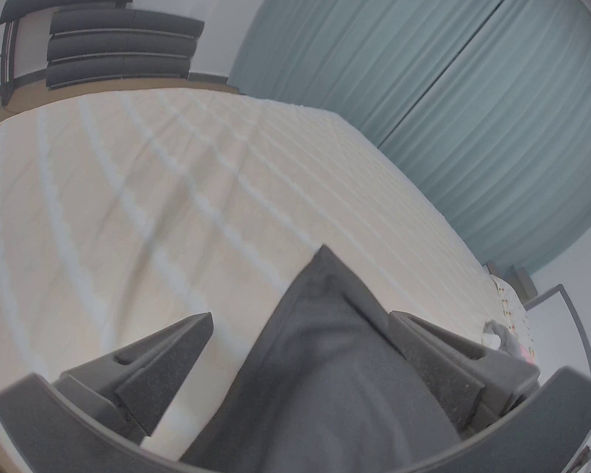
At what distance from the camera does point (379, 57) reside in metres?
0.907

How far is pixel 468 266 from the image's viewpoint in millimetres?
695

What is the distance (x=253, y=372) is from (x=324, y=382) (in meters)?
0.068

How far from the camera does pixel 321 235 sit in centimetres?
27.7

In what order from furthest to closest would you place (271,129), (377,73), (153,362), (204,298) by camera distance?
(377,73)
(271,129)
(204,298)
(153,362)

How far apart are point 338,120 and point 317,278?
0.964 meters

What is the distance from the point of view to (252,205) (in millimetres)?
243

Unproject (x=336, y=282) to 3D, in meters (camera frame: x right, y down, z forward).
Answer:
(0.048, 0.055, 0.224)

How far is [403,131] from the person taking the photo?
108.0cm

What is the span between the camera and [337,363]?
6.75 inches

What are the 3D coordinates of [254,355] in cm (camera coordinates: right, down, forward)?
(-3.4, 9.9, 14.5)

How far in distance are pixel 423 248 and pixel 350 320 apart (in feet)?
1.290

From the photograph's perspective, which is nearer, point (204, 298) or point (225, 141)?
point (204, 298)

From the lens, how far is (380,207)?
1.512 feet

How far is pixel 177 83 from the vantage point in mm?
1161

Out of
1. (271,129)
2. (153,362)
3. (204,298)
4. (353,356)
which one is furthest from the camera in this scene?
(271,129)

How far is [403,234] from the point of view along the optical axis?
17.50 inches

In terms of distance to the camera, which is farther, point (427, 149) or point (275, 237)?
point (427, 149)

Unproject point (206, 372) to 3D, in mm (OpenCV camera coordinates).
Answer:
(-68, 105, 124)

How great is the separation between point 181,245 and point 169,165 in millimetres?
117

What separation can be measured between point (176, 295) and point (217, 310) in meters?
0.037

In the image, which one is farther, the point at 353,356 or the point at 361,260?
the point at 361,260

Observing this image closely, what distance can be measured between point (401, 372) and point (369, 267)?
0.159 metres
